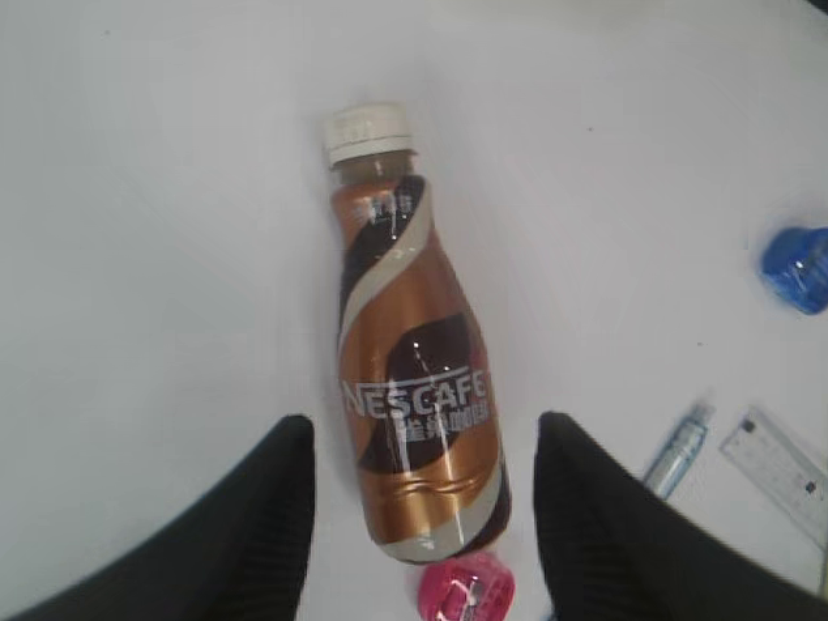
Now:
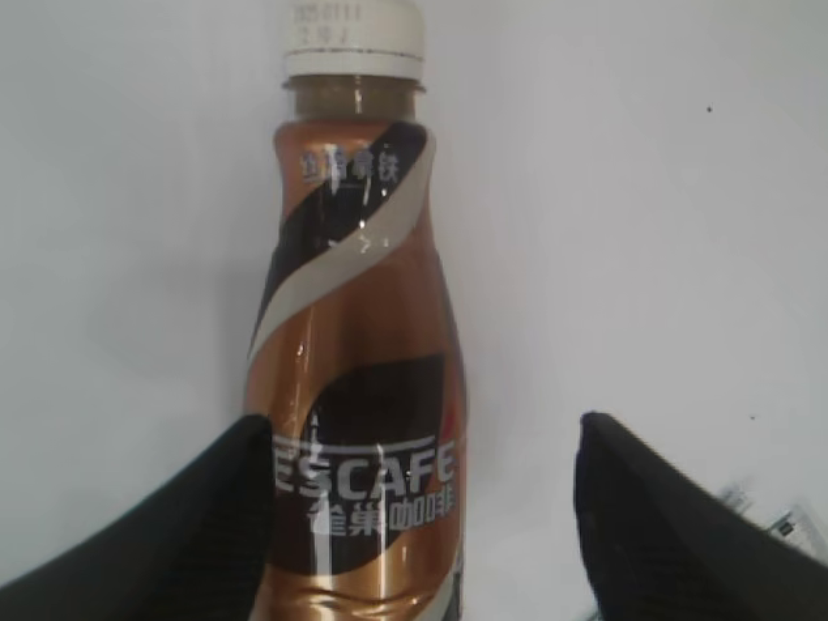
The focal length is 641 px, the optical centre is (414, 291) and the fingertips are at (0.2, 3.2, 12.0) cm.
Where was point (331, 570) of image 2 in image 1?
[417, 466]
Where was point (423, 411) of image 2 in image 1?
[457, 351]
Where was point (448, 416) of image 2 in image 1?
[474, 353]
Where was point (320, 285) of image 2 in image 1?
[377, 284]
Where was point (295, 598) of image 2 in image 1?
[396, 490]
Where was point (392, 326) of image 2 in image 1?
[426, 301]
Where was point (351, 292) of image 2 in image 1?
[397, 284]
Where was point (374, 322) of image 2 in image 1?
[415, 300]
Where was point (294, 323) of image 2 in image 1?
[365, 311]
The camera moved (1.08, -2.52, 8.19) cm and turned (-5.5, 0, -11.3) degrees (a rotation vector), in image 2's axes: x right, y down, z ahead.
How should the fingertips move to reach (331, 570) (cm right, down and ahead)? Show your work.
Same point in image 1: (417, 466)
Lens distortion: small
Corrected for the turn = (417, 466) rotated by (5.5, 0, 11.3) degrees = (389, 399)
Shift in y = 399 - 570 = -171 px
Pixels from centre = 399 - 291 = 108 px
Depth = (focal length * move down - pixels from centre * move ahead) / shift = (641 * (-2.52) - 108 * 8.19) / (-171) = (-1615.32 - 884.52) / (-171) = -2499.84 / (-171) = 14.6 cm
Right of the camera = (x - centre x) * depth / focal length = (331 - 414) * 14.6 / 641 = -1.9 cm
Down from the camera = (y - centre y) * depth / focal length = (570 - 291) * 14.6 / 641 = 6.4 cm
From the fingertips = (right, down, depth) - fingertips = (-1.9, 6.4, 14.6) - (0.2, 3.2, 12.0) = (-2.1, 3.2, 2.6) cm
Would closing now pinch that exact spot? no
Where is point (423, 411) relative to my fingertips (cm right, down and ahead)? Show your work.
Same point in image 1: (457, 351)
Lens distortion: small
Corrected for the turn = (457, 351) rotated by (5.5, 0, 11.3) degrees = (450, 297)
Shift in y = 297 - 411 = -114 px
Pixels from centre = 297 - 291 = 6 px
Depth = (focal length * move down - pixels from centre * move ahead) / shift = (641 * (-2.52) - 6 * 8.19) / (-114) = (-1615.32 - 49.14) / (-114) = -1664.46 / (-114) = 14.6 cm
Right of the camera = (x - centre x) * depth / focal length = (423 - 414) * 14.6 / 641 = 0.2 cm
Down from the camera = (y - centre y) * depth / focal length = (411 - 291) * 14.6 / 641 = 2.7 cm
From the fingertips = (right, down, depth) - fingertips = (0.2, 2.7, 14.6) - (0.2, 3.2, 12.0) = (0.0, -0.5, 2.6) cm
Would closing now pinch that exact spot? no
